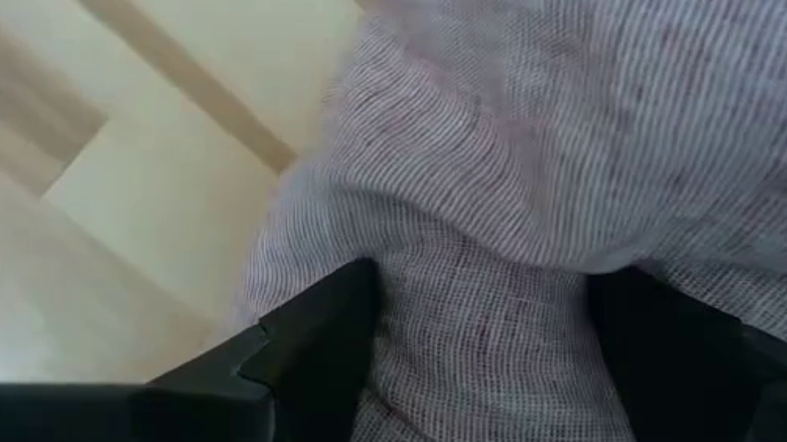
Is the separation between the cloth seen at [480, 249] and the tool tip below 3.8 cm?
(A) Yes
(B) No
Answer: A
